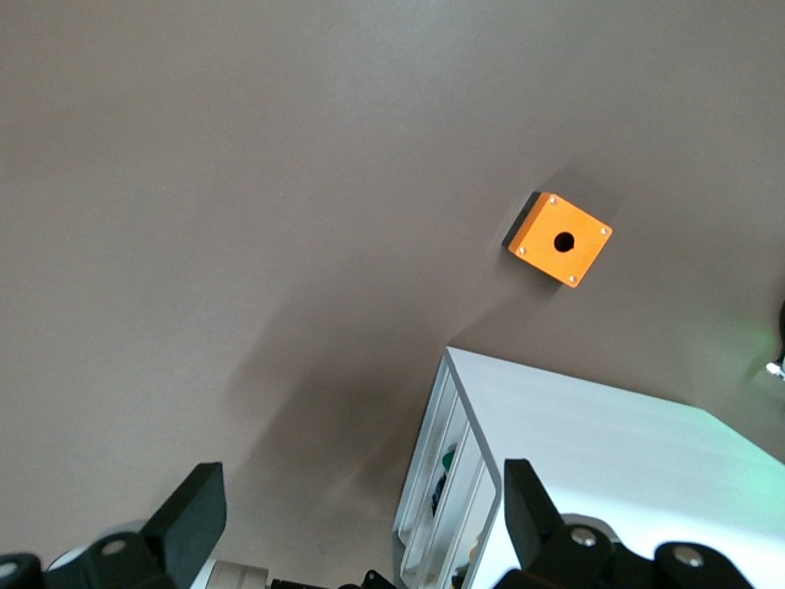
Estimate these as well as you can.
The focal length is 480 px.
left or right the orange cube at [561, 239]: right
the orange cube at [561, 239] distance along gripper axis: 34.0 cm
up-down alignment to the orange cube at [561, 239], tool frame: 8.0 cm up
